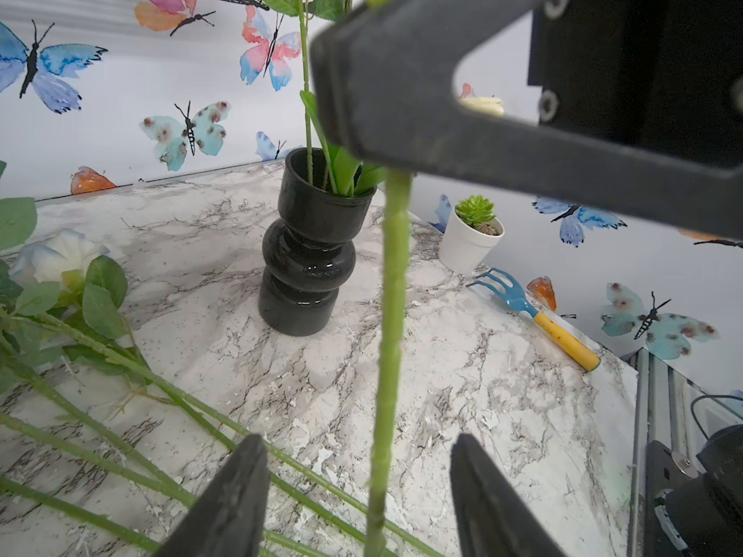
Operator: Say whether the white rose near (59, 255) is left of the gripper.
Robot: yes
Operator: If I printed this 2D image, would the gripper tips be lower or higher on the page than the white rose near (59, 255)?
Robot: lower
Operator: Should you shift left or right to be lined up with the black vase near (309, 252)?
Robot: left
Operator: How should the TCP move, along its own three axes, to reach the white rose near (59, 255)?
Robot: left 27.4 cm, then down 6.8 cm, then forward 23.0 cm
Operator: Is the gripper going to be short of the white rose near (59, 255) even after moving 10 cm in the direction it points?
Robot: yes
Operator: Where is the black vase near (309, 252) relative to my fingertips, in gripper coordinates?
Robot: left 4.3 cm, then down 8.0 cm, then forward 25.7 cm
